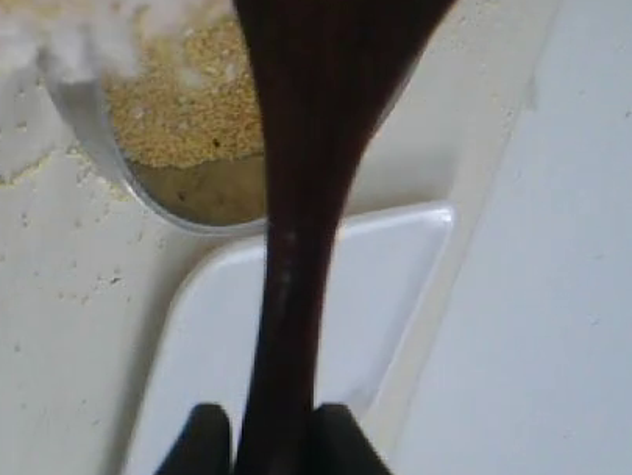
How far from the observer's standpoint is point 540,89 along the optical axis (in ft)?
1.752

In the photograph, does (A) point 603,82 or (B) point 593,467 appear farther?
(B) point 593,467

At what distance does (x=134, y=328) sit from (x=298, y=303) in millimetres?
231

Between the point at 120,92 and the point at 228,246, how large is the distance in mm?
154

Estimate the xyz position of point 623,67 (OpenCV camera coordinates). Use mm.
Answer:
(190, -105, 495)

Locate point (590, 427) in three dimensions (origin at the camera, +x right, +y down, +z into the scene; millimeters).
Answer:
(196, 136, 564)

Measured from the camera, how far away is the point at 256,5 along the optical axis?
0.095 meters

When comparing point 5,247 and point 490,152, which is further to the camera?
point 490,152

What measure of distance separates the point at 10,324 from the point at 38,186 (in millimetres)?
52

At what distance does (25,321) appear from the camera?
0.266 meters

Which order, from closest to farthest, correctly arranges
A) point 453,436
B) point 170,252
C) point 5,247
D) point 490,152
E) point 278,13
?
point 278,13 → point 5,247 → point 170,252 → point 490,152 → point 453,436

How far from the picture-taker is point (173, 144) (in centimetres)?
22.6

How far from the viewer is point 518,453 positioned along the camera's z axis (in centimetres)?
61.0

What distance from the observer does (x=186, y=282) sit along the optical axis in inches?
12.97

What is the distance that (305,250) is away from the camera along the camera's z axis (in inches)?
3.94

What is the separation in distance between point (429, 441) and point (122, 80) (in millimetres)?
546

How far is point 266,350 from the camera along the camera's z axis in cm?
10.2

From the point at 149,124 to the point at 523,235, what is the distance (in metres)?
0.407

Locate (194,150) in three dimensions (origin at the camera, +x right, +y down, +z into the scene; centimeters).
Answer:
(-3.8, -2.7, 23.6)

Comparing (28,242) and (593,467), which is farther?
(593,467)

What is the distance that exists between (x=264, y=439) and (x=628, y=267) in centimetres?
46.9

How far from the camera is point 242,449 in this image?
4.12 inches

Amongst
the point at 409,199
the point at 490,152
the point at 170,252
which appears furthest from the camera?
the point at 490,152
